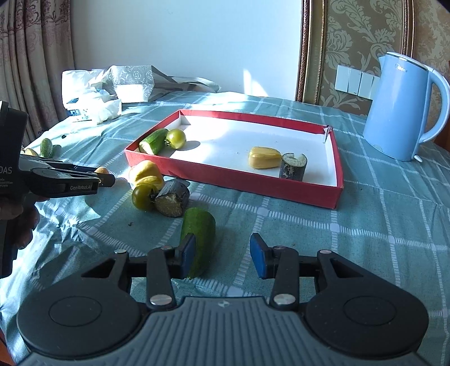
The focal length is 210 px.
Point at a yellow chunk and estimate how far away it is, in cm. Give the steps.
Pixel: (261, 158)
Edges: (263, 168), (266, 147)
Size in the image = sqrt((266 - 263)^2 + (168 - 147)^2) = 21 px
Physical size ≈ 3.1 cm
Distance from the camera = focal length * physical size / size in the image = 210 * 3.1 / 21 = 31.0 cm
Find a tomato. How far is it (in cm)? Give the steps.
Pixel: (175, 137)
Edges: (172, 129), (180, 148)
Size in the image = sqrt((180 - 172)^2 + (148 - 129)^2) = 21 px
Physical size ≈ 3.5 cm
Distance from the camera = focal length * physical size / size in the image = 210 * 3.5 / 21 = 35.0 cm
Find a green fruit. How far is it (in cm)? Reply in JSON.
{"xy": [153, 142], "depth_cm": 32.2}
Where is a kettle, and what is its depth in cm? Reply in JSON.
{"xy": [397, 117], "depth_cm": 31.4}
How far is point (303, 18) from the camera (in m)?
0.459
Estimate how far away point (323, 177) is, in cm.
29.0
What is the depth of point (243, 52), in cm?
67.5
